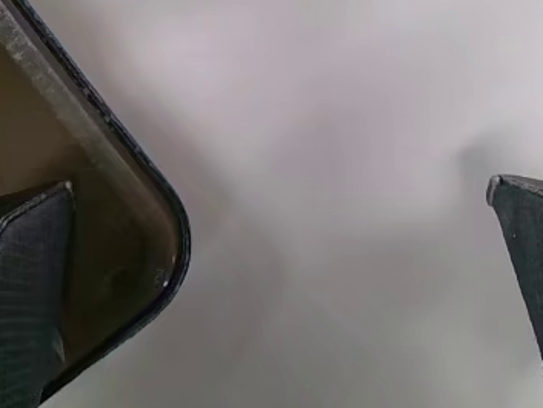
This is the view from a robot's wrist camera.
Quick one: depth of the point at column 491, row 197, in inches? ~4.7 inches
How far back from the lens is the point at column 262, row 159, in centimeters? ~11.5 centimeters
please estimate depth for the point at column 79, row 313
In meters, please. ~0.095 meters
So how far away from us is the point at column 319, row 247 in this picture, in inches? ~4.5 inches
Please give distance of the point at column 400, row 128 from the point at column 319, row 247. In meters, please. ~0.030 meters
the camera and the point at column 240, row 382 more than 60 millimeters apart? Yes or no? yes
